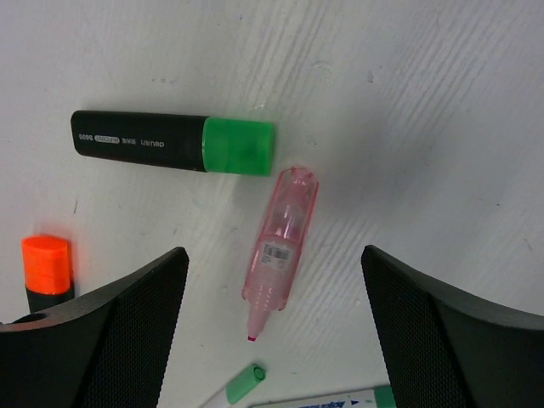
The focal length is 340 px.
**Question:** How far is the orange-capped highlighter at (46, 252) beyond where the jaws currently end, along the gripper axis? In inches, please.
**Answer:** 1.0 inches

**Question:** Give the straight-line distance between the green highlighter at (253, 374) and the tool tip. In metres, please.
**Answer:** 0.114 metres

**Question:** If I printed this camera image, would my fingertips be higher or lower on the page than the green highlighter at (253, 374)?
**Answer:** higher

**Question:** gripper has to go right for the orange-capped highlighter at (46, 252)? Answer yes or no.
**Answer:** no

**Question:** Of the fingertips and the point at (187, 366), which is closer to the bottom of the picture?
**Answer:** the point at (187, 366)

